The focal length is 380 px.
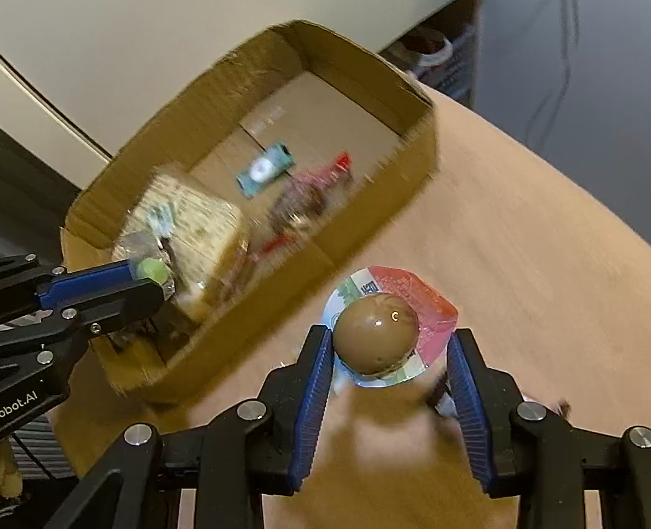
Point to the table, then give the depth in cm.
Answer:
(601, 296), 19.1 cm

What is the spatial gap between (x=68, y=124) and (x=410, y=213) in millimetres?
306

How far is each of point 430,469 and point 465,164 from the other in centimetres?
19.8

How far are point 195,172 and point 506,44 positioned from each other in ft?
2.044

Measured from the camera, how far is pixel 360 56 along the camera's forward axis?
0.231m

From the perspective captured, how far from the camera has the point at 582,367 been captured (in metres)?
0.184

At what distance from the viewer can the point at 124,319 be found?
6.00 inches

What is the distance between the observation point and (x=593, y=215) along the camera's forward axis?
20.7 cm

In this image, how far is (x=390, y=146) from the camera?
261 mm

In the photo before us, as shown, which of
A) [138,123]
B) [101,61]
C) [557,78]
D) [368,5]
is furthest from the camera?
[557,78]

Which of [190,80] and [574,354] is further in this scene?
[190,80]

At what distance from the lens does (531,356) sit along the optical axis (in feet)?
0.643

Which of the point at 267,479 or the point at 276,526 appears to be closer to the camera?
the point at 267,479

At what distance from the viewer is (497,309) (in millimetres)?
210

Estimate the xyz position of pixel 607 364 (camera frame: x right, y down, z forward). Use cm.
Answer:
(16.4, 6.4, 17.8)

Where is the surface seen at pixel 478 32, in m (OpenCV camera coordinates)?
(0.284, -0.455, 0.607)

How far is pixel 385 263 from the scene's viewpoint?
23.9 centimetres

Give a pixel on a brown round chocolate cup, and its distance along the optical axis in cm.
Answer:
(375,332), 11.5 cm

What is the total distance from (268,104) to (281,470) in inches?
11.75
